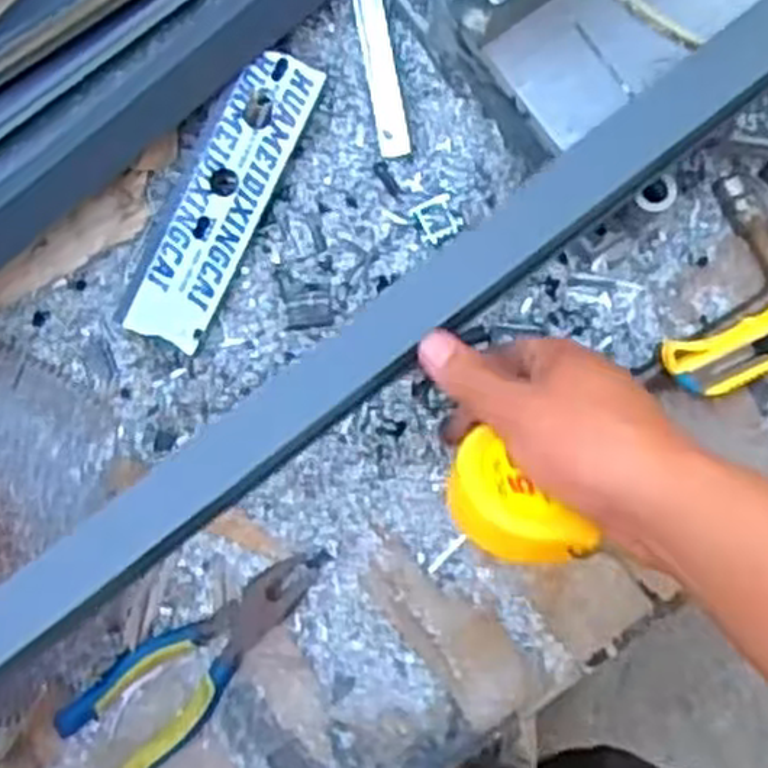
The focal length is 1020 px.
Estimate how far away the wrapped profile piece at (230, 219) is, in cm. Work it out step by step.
Edge pixels: (290, 54), (150, 338)
Actual size ≈ 21.1 cm
Apparent size = √((290 - 150)² + (338 - 54)²) = 317 px
Depth = focal length × actual size / apparent size = 1020 × 21.1 / 317 = 67.9 cm
